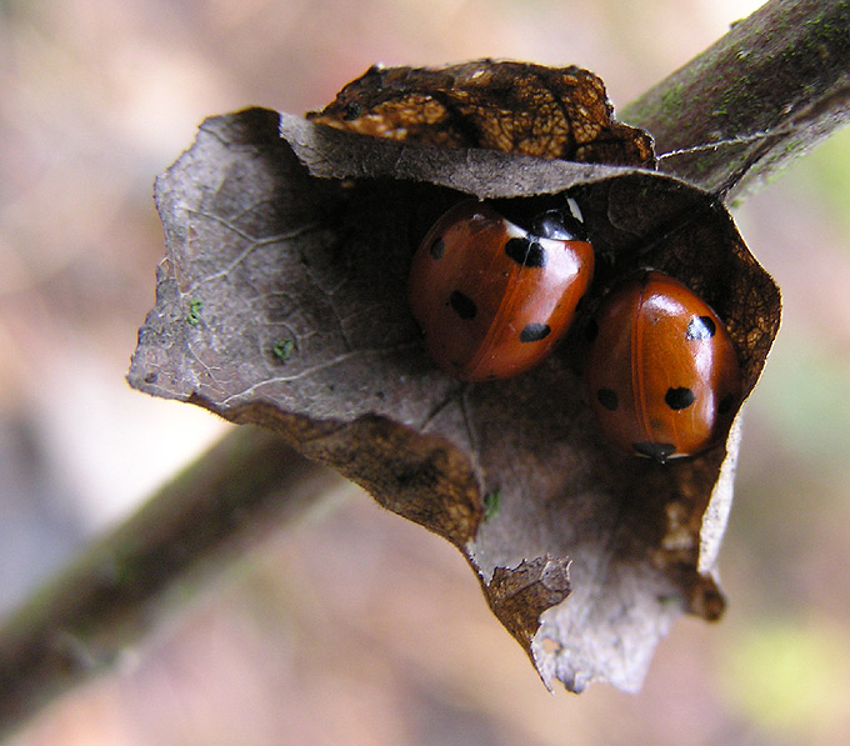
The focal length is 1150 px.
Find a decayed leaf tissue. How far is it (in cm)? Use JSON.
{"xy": [374, 380], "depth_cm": 3.9}
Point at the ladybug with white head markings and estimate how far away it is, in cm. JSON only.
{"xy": [498, 288], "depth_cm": 4.5}
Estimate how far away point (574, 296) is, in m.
0.045
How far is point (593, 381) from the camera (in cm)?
4.3
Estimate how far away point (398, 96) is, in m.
0.039
